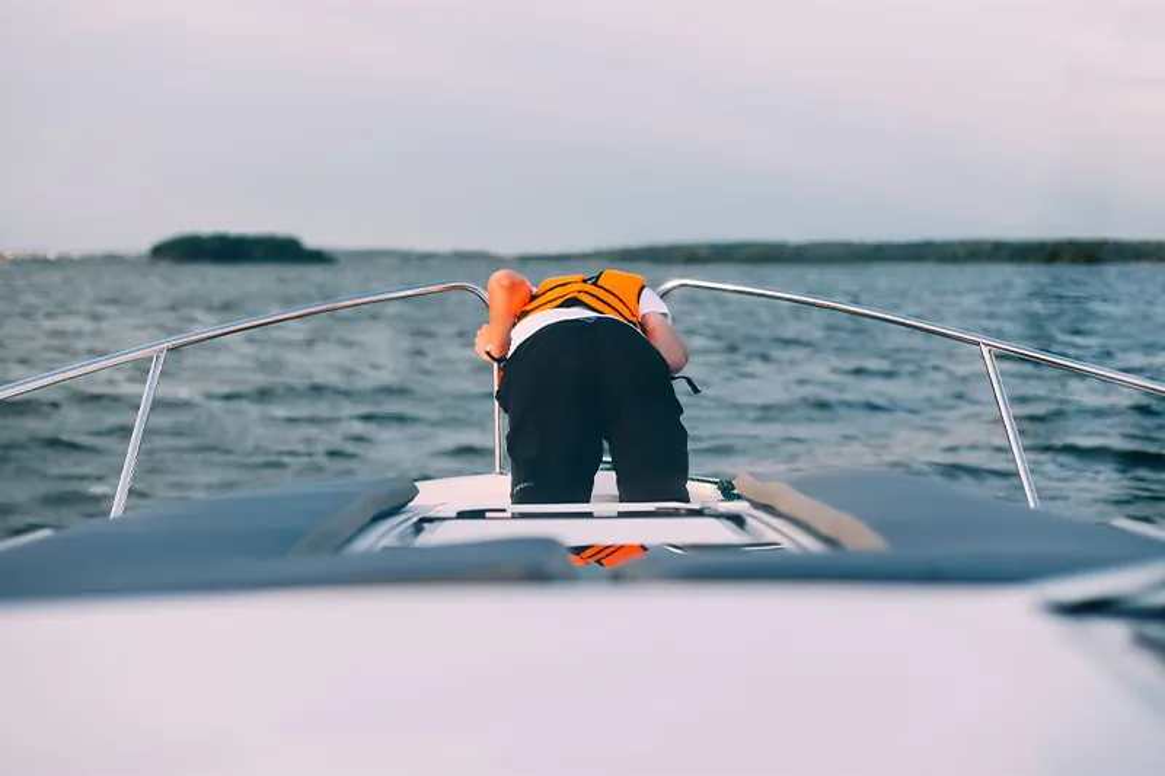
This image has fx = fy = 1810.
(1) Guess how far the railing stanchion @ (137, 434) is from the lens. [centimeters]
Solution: 359cm
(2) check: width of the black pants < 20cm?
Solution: no
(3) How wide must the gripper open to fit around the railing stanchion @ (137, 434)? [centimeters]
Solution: 2cm
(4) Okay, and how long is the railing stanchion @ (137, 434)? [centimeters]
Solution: 34cm
